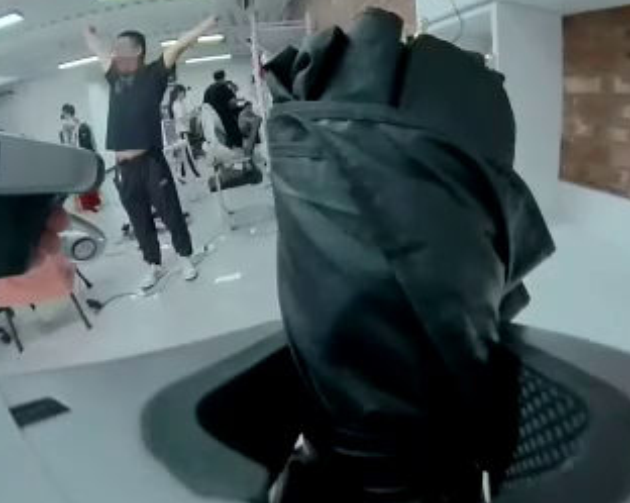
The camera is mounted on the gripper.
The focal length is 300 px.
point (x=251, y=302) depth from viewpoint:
1908mm
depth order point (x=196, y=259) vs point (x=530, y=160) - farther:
point (x=196, y=259)
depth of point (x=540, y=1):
342mm
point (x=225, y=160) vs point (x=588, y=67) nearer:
point (x=588, y=67)
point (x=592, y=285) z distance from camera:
373mm
